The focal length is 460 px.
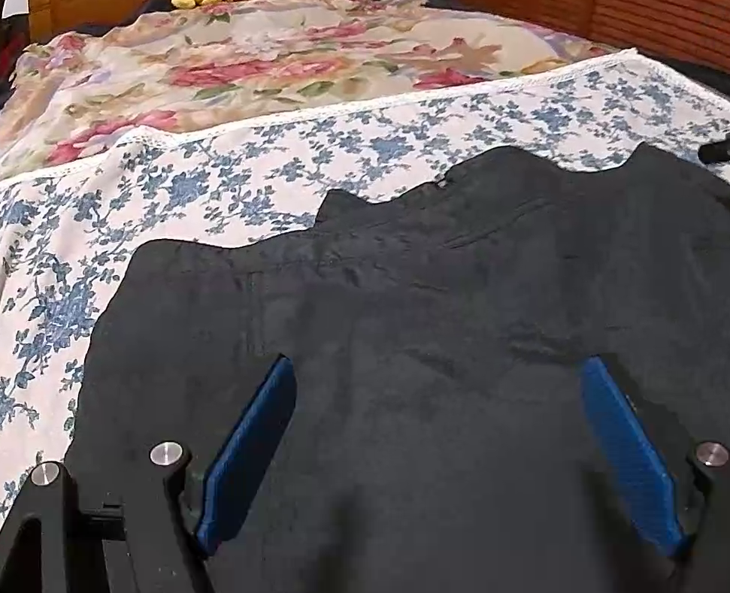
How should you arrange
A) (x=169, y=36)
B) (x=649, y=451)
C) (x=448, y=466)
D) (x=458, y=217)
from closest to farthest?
(x=649, y=451) < (x=448, y=466) < (x=458, y=217) < (x=169, y=36)

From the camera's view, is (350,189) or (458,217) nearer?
(458,217)

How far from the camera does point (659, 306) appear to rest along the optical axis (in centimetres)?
22.7

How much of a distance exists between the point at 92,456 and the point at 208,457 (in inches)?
6.29

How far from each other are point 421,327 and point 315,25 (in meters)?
1.123

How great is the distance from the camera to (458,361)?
0.712 feet

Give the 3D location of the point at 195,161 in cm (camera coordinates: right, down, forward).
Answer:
(-18.3, -13.6, 45.1)

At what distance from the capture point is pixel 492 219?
1.012 ft

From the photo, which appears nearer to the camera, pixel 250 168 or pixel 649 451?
pixel 649 451

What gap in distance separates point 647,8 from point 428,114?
0.659 m

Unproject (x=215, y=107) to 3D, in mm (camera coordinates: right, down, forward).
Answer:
(-220, -258, 594)

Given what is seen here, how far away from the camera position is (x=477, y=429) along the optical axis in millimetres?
183

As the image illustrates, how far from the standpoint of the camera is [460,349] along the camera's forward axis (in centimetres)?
22.5

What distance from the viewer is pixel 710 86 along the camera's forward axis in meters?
0.536

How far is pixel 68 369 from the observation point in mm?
247

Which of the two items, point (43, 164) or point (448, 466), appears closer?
point (448, 466)

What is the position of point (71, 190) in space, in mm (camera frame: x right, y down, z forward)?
(-318, -100, 415)

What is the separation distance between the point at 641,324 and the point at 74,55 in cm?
137.3

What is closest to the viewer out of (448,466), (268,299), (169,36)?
(448,466)

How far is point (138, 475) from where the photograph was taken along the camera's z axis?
7.5 centimetres

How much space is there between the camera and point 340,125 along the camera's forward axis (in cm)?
50.9

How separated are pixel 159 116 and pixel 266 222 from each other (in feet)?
1.181

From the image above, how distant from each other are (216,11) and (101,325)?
1.230 m
